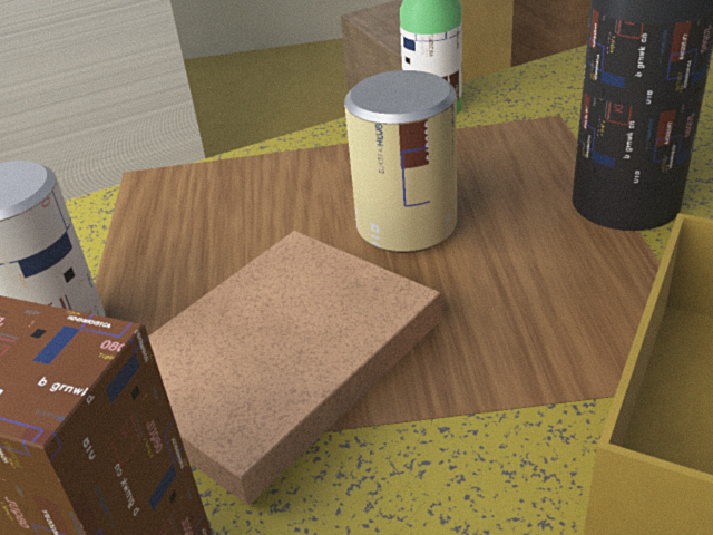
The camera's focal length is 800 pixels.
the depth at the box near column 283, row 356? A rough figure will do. Approx. 47 cm.
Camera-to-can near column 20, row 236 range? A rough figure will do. Approx. 44 cm.
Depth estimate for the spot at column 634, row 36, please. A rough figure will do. Approx. 49 cm.
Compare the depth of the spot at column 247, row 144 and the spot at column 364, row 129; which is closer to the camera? The spot at column 364, row 129.
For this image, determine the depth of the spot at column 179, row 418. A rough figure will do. Approx. 43 cm.
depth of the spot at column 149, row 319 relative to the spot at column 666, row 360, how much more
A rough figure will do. Approx. 7 cm.
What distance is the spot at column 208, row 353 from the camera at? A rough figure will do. Approx. 47 cm.
